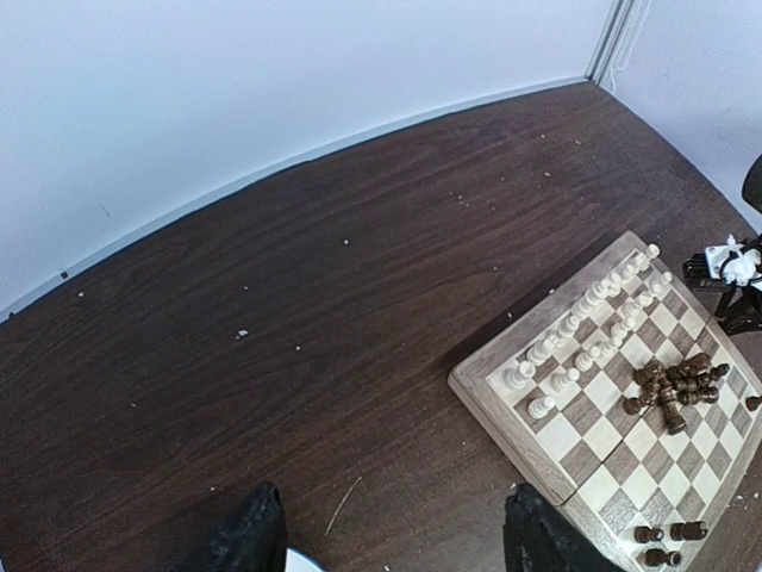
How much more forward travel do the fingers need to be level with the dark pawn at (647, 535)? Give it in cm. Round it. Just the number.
8
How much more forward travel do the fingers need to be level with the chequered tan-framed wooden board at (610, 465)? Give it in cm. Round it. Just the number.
14
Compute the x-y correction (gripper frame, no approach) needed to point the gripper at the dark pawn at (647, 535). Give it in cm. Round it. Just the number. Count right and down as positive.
(+20, +19)
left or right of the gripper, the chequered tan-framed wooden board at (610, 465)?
right
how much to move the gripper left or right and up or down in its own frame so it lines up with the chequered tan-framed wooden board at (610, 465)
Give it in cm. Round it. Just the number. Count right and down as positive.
(+18, +16)
